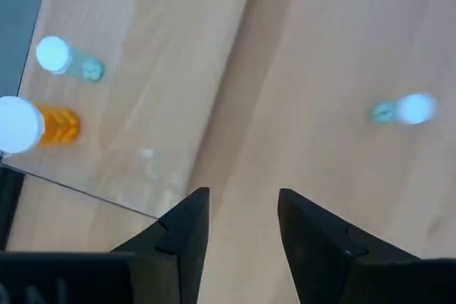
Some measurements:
Operator: What sign is the white round cap seen at (415,105)'s horizontal offset from centre if rightward counts as positive, positive or negative?
[A] negative
[B] positive
Robot: [B] positive
Operator: Reading the scene right to left like a line of text, which comes first, the white round cap seen at (415,105) or the small pale bluish-green bottle seen at (62,59)?
[A] the small pale bluish-green bottle
[B] the white round cap
Robot: [B] the white round cap
